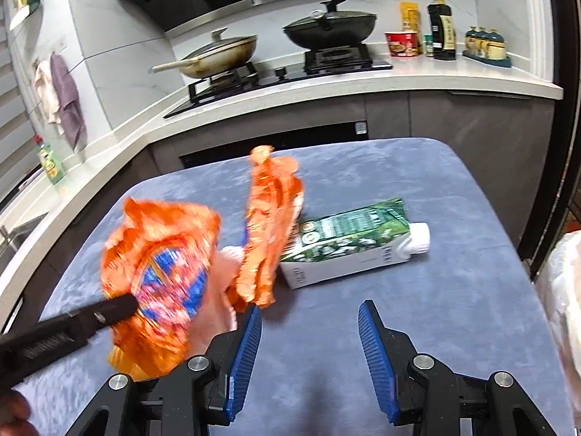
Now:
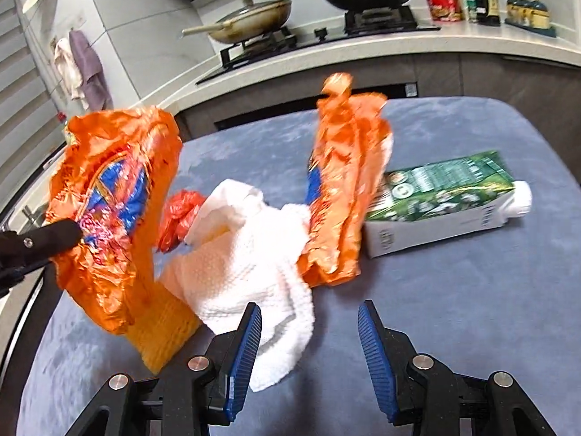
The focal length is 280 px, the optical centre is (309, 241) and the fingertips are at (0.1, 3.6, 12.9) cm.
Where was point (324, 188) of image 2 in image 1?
[250, 236]
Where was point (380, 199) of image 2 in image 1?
[291, 245]
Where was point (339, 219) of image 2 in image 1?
[257, 261]
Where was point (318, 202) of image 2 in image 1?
[247, 246]
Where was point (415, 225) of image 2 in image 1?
[320, 264]
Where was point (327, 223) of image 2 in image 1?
[248, 264]
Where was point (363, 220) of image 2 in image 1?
[278, 261]
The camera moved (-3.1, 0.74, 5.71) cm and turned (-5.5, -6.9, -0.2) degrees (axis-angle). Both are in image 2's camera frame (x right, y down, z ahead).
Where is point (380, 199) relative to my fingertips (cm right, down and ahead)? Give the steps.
Same point in image 1: (291, 245)
Lens distortion: small
Corrected for the turn = (291, 245) rotated by (5.5, 6.9, 0.2) degrees = (325, 218)
Shift in x = 325 - 380 = -55 px
Pixels from centre = 325 - 309 = 16 px
Depth = (focal length × move right - pixels from centre × move ahead) / shift = (280 × (-3.1) - 16 × 5.71) / (-55) = (-868 - 91.36) / (-55) = -959.36 / (-55) = 17.4 cm
Right of the camera = (x - centre x) × depth / focal length = (380 - 309) × 17.4 / 280 = 4.4 cm
Down from the camera = (y - centre y) × depth / focal length = (199 - 241) × 17.4 / 280 = -2.6 cm
From the fingertips = (right, down, depth) - fingertips = (4.4, -2.6, 17.4) - (0.1, 3.6, 12.9) = (4.3, -6.2, 4.5) cm
Between the fingers? no
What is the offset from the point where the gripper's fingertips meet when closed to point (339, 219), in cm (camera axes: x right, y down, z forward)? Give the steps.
Same point in image 1: (257, 261)
Lens distortion: small
Corrected for the turn = (257, 261) rotated by (5.5, 6.9, 0.2) degrees = (291, 234)
Shift in x = 291 - 339 = -48 px
Pixels from centre = 291 - 309 = -18 px
Depth = (focal length × move right - pixels from centre × move ahead) / shift = (280 × (-3.1) - (-18) × 5.71) / (-48) = (-868 - (-102.78)) / (-48) = -765.22 / (-48) = 15.9 cm
Right of the camera = (x - centre x) × depth / focal length = (339 - 309) × 15.9 / 280 = 1.7 cm
Down from the camera = (y - centre y) × depth / focal length = (219 - 241) × 15.9 / 280 = -1.2 cm
From the fingertips = (right, down, depth) - fingertips = (1.7, -1.2, 15.9) - (0.1, 3.6, 12.9) = (1.6, -4.8, 3.0) cm
Between the fingers? no
